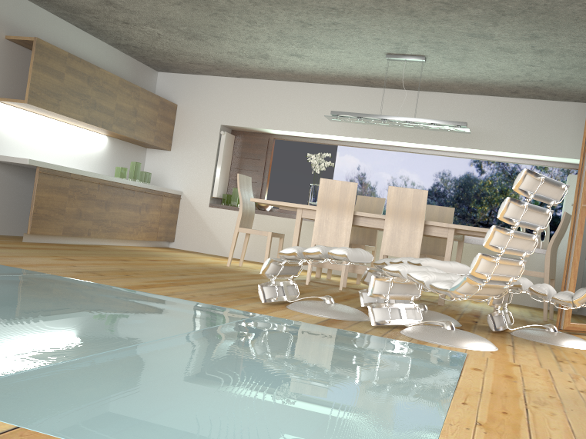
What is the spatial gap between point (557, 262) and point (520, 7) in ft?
11.0

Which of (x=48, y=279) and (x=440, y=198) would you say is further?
(x=440, y=198)

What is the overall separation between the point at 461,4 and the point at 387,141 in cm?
340

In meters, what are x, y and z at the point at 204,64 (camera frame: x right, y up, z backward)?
(-1.15, 2.01, -8.84)

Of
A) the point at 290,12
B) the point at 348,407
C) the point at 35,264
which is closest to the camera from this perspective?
the point at 348,407

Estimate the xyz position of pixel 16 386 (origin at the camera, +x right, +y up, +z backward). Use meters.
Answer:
(-0.70, -0.43, -1.72)

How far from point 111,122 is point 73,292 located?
191 inches

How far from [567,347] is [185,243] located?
5.99 metres

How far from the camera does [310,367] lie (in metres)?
2.52

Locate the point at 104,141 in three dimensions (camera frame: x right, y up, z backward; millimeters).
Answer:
(-2405, 991, -8640)

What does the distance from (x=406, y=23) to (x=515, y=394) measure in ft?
13.8

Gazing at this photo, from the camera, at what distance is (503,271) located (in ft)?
12.3

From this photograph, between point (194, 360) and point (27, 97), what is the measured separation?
5.13 metres

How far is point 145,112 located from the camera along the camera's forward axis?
28.8 ft

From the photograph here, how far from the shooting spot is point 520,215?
3.57 metres

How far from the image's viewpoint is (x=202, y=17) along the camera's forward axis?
265 inches

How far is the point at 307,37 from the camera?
6.93m

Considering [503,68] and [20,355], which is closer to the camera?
[20,355]

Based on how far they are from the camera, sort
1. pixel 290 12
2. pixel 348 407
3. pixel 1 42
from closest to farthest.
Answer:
pixel 348 407 < pixel 290 12 < pixel 1 42

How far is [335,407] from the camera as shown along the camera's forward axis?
200cm

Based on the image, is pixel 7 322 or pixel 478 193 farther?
pixel 478 193

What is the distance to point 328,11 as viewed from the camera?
6.06m

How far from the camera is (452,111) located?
8494 mm
